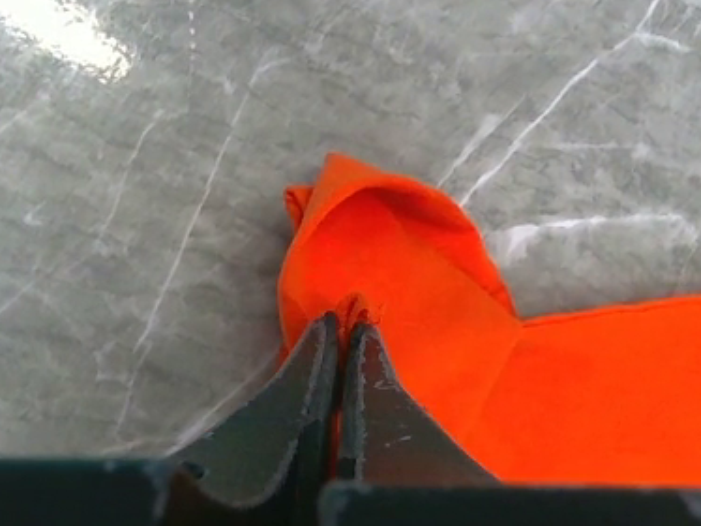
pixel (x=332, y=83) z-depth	23.3 centimeters.
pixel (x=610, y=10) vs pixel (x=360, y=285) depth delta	4.0 centimeters.
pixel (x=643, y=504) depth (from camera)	3.2 centimeters.
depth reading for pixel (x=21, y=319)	20.8 centimeters.
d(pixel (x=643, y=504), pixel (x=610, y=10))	27.4 centimeters.
